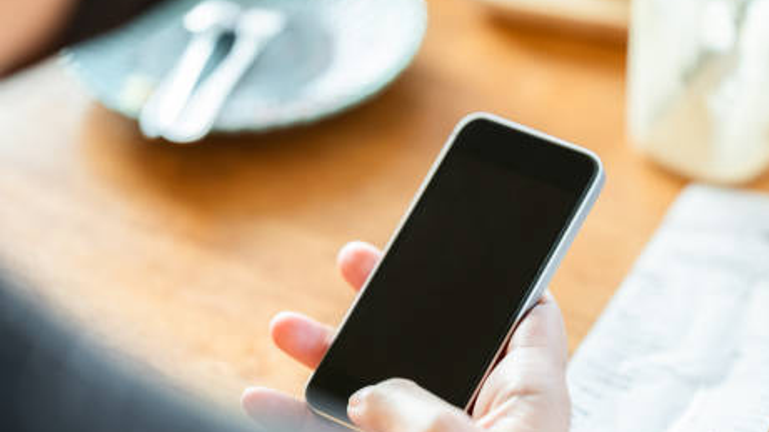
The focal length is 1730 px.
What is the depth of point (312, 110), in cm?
79.9
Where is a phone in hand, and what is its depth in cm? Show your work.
Position in the image: (462, 264)
Endpoints: (339, 421), (559, 140)
Apparent span = √((559 - 339)² + (421 - 140)²) = 357 px
Actual span ≈ 13.7 cm
Depth = focal length · actual span / apparent span = 1730 · 13.7 / 357 = 66.4 cm
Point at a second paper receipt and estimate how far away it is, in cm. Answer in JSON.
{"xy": [701, 359], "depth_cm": 70.0}
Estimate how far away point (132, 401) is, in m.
0.396
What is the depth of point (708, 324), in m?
0.715
